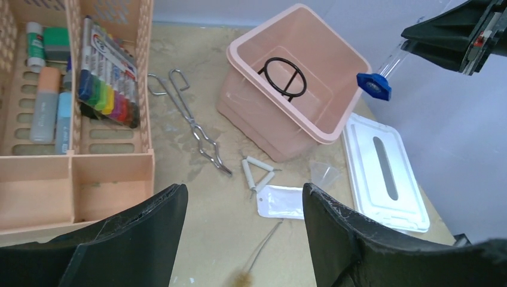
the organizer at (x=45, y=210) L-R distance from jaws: 231 mm to the left.
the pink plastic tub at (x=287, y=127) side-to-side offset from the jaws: 56 mm to the right.
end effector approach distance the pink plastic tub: 211 mm.
